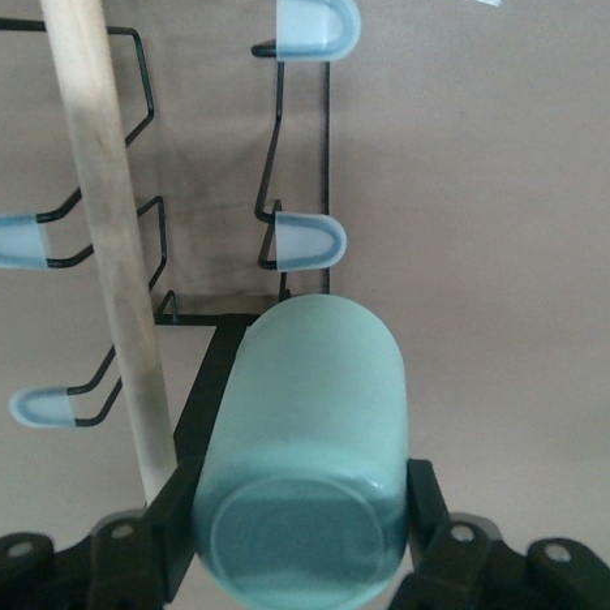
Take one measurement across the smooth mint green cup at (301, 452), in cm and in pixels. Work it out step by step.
True size ≈ 5.5 cm
Edge pixels: (207, 451), (406, 454)
Apparent size = √((406 - 207)² + (454 - 451)²) = 199 px
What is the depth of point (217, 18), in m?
0.27
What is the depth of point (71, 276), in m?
0.34
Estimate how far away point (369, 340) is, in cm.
18.0
